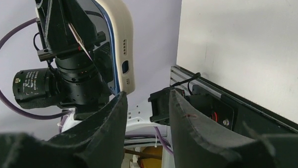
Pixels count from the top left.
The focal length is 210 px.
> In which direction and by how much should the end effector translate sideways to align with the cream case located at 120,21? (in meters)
Looks like 0.018 m left.
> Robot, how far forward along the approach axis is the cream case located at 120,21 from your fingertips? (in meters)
That'd be 0.026 m.
